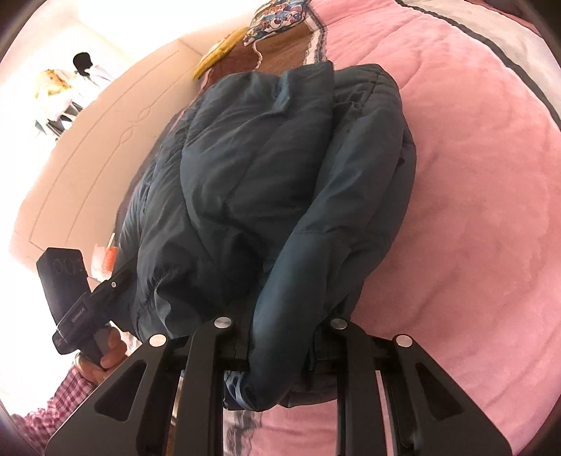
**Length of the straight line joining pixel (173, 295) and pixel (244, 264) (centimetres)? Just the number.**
4.3

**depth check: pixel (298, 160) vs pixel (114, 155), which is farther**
pixel (114, 155)

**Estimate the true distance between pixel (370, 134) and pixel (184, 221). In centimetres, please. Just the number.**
11.2

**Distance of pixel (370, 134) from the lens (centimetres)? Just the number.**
10.1

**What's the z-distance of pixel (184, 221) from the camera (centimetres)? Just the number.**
11.5

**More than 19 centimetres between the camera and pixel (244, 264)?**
No

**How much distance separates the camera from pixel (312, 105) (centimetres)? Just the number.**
12.0

